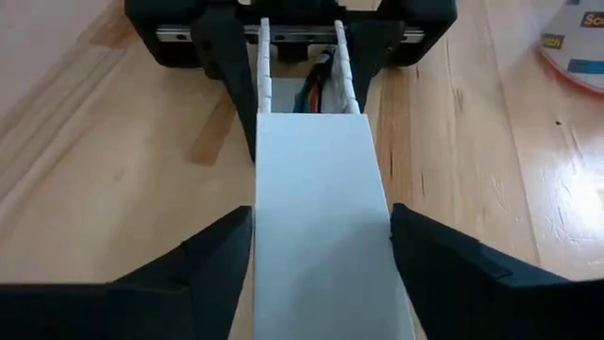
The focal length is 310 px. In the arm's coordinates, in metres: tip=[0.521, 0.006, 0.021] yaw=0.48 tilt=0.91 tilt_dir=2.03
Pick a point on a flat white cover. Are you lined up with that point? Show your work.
Flat white cover: at (317, 208)
Going straight down, the gripper lands at: (331, 223)
Error right in the picture: about -0.005 m
Error up in the picture: about 0.003 m
Picture right, in the arm's axes = (cos(yaw), sin(yaw)) = (cos(0.48), sin(0.48)) = (0.887, 0.462)
Picture up, in the arm's axes = (-sin(yaw), cos(yaw)) = (-0.462, 0.887)
Move = error right * picture right + error up * picture up = -0.005 * (0.887, 0.462) + 0.003 * (-0.462, 0.887) = (-0.006, 0.000) m
Goal = tip + move = (0.521, 0.006) + (-0.006, 0.000) = (0.515, 0.006) m
Distance to move = sqrt((-0.006)^2 + 0.000^2) = 0.006 m
Lined up (within 0.02 m)? 0.006 < 0.02, so yes
